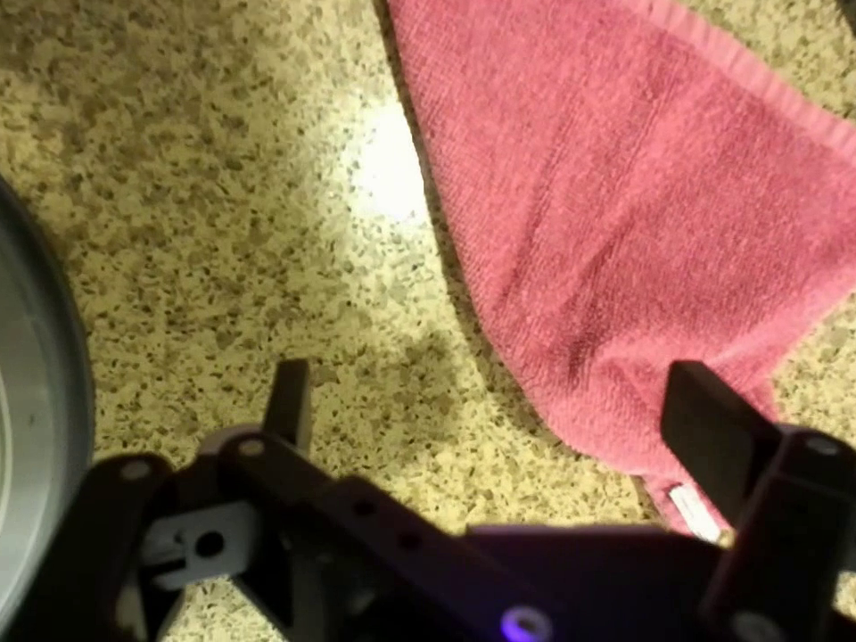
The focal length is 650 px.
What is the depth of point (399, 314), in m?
0.25
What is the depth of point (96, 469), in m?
0.11
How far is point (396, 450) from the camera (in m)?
0.26
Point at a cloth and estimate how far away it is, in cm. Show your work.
Pixel: (633, 222)
Edges: (482, 328), (737, 42)
Size in pixels = sqrt((737 - 482)**2 + (328 - 42)**2) = 383 px
Actual size ~ 15.2 cm
Distance from the camera = focal length * actual size / size in pixels = 650 * 15.2 / 383 = 25.8 cm
